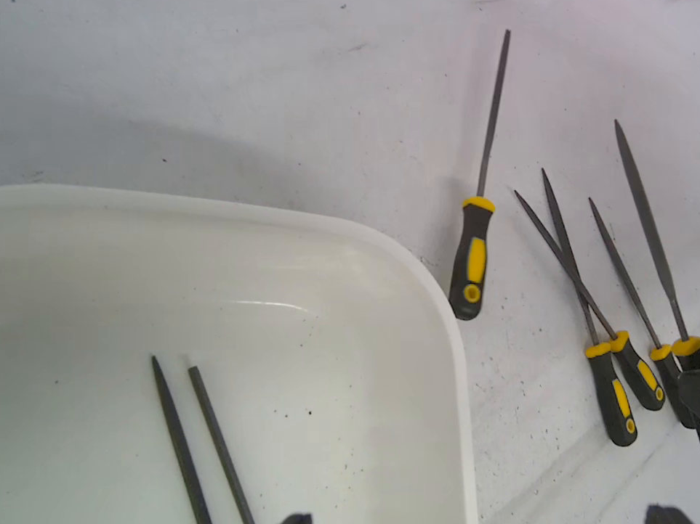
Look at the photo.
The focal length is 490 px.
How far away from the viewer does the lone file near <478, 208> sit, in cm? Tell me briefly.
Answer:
Around 27.4 cm.
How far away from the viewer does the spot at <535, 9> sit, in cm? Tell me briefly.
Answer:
Around 34.9 cm.
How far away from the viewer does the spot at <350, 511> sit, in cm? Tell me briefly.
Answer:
Around 22.0 cm.
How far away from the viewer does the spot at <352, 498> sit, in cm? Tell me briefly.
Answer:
Around 22.2 cm.
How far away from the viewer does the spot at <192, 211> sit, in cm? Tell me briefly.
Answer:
Around 15.6 cm.
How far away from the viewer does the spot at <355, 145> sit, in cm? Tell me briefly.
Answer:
Around 25.9 cm.
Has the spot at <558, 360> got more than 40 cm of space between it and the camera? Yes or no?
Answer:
no
